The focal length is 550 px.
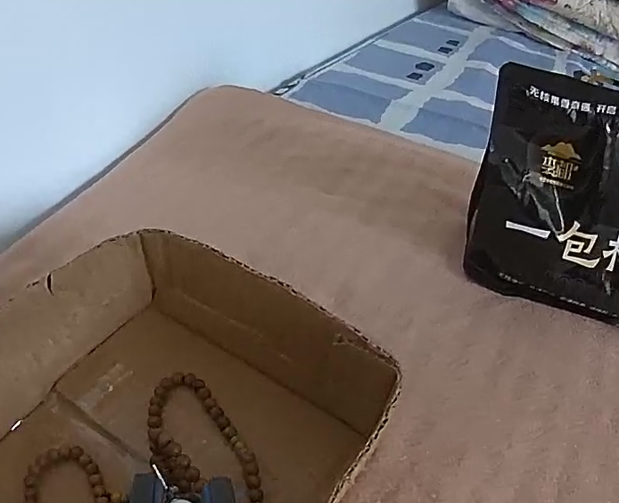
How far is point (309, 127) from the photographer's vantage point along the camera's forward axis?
0.506 metres

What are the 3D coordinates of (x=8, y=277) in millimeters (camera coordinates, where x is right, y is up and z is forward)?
(-208, -14, 342)

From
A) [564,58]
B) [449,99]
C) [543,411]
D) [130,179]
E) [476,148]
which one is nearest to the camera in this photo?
[543,411]

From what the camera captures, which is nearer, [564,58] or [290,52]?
[290,52]

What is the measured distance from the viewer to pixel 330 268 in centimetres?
36.7

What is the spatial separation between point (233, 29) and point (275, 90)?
0.383ft

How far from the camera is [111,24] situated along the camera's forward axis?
418 millimetres

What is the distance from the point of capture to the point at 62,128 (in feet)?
1.337

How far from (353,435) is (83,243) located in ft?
0.780

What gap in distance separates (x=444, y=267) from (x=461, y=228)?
51 mm

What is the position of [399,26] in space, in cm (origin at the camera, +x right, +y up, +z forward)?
(17.4, 39.5, 90.5)

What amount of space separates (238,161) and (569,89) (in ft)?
0.915

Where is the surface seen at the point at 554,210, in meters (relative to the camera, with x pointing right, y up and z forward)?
(0.155, 0.031, 0.322)

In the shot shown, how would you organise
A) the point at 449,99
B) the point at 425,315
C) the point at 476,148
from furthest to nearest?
the point at 449,99, the point at 476,148, the point at 425,315

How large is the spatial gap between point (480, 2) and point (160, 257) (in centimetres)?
90.2

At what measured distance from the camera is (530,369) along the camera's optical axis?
0.312 m

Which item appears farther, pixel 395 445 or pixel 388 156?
pixel 388 156

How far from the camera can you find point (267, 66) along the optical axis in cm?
63.6

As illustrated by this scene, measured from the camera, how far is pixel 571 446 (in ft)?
0.889

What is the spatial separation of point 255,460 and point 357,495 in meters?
0.053

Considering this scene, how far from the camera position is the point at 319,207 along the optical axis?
42.1cm

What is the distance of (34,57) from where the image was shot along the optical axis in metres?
0.361

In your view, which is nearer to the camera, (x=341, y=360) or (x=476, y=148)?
(x=341, y=360)
